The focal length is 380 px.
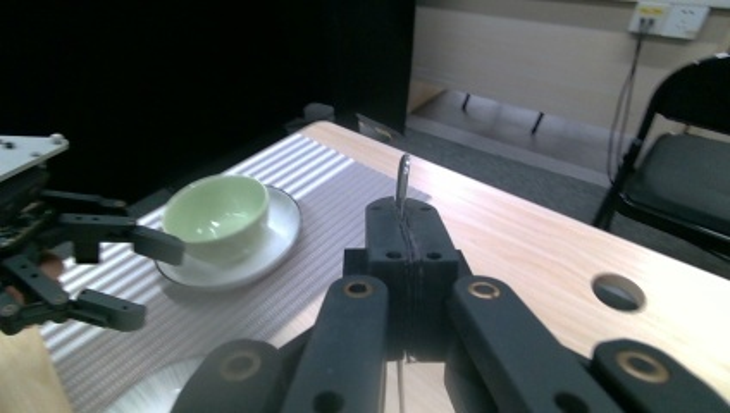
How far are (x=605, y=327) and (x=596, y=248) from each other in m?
0.109

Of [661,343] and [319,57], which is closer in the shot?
[661,343]

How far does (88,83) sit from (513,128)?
178.7cm

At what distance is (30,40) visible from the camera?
0.976m

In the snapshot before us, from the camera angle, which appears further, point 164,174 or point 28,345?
point 164,174

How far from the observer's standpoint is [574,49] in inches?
51.88

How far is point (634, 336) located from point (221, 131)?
1.511 metres

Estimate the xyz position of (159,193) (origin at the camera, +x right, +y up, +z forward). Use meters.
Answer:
(-0.785, 0.043, 1.428)

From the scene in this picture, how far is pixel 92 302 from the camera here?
8.88 inches

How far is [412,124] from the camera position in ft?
6.645

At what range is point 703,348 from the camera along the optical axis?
34.1 centimetres

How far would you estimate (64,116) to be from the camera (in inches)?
43.39

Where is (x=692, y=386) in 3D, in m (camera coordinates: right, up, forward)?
(0.043, -0.024, 0.048)

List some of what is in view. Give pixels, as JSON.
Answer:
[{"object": "handle", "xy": [402, 183]}]

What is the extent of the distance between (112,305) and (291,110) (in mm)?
1651

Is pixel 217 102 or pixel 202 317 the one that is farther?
pixel 217 102

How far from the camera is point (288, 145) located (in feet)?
2.193

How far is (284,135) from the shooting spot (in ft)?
5.908
